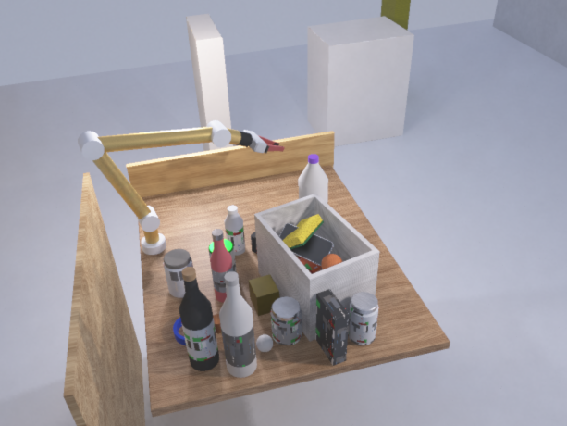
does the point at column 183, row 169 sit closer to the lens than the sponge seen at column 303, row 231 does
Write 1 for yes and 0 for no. 0
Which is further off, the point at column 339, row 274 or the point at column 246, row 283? point at column 246, row 283
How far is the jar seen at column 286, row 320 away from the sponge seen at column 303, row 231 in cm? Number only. 24
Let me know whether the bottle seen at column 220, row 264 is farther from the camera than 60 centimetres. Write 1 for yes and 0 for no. 1
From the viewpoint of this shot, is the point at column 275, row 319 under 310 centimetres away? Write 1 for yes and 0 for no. 1
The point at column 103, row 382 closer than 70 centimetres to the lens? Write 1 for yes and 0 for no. 0
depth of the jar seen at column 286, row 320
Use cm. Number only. 130
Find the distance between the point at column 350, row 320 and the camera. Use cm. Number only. 133
